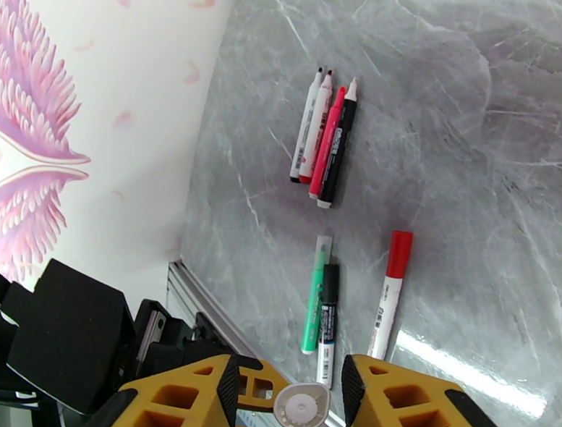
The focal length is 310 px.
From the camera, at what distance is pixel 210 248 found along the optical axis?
0.54 meters

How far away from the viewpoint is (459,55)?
19.9 cm

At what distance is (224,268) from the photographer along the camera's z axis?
49.3cm

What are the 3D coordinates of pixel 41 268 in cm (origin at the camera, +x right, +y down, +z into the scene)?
(-56.6, 12.8, 53.3)

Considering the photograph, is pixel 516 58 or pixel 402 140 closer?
pixel 516 58

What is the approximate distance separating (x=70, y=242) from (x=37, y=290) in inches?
25.65

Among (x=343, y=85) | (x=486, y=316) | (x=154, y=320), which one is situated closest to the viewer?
(x=154, y=320)

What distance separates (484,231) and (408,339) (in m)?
0.11

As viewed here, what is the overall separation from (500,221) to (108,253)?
2.397 ft

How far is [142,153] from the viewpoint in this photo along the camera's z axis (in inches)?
24.43

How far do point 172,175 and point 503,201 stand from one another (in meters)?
0.65

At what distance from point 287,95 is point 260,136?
7.4 centimetres

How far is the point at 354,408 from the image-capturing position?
7.2 cm

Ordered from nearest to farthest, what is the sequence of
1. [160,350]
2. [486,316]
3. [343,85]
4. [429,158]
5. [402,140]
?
[160,350], [486,316], [429,158], [402,140], [343,85]

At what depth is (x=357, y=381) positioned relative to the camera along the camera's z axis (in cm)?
7.2

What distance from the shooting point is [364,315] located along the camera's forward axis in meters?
0.27

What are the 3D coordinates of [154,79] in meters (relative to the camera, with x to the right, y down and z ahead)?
(-0.282, -0.296, 0.585)

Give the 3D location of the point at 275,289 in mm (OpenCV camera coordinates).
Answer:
(-8, 95, 382)

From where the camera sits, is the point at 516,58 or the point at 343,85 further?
the point at 343,85

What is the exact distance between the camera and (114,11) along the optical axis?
18.60 inches

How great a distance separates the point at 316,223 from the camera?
330 mm

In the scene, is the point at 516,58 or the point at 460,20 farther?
the point at 460,20

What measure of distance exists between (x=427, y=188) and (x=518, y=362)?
0.16 m
